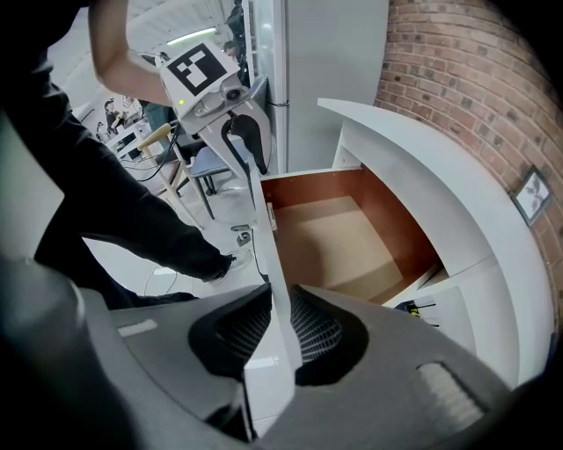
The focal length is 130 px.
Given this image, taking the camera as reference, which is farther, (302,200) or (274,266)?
(302,200)

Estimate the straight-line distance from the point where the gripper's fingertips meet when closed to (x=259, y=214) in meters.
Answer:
0.074

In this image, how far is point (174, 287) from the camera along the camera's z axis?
688 mm

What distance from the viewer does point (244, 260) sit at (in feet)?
2.424

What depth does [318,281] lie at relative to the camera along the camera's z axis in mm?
227

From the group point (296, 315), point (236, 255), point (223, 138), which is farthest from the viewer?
point (236, 255)

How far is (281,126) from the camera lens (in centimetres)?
52.8

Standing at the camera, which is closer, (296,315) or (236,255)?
(296,315)

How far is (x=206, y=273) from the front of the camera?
1.911 ft

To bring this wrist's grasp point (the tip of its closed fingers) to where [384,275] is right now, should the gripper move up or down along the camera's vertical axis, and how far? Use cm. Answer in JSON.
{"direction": "down", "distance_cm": 5.9}

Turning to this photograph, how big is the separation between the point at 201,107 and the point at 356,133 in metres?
0.258

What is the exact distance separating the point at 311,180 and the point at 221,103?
225 millimetres

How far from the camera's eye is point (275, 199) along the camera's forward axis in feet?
0.994

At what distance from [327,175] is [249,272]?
0.667 m

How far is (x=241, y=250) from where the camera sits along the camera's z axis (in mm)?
760

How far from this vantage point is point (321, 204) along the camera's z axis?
1.095ft

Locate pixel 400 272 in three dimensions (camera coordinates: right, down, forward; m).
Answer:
(0.251, 0.110, 0.216)

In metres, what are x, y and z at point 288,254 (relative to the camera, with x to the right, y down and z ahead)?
(0.015, 0.070, 0.264)

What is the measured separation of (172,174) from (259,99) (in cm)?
66.7

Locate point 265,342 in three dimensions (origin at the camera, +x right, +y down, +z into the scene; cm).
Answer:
(-7.8, 59.3, 50.9)

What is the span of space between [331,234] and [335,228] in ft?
0.068

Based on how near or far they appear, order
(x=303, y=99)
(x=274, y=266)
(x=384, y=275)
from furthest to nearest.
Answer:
(x=303, y=99) → (x=384, y=275) → (x=274, y=266)

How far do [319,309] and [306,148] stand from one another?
0.719 meters

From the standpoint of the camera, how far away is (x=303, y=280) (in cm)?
23.1

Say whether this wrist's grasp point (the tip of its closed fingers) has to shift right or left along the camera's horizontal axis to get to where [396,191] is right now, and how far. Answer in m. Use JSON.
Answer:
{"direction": "right", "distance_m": 0.178}

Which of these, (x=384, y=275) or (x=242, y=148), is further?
(x=242, y=148)

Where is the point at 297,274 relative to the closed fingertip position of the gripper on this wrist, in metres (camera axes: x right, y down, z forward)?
(0.038, 0.050, 0.132)
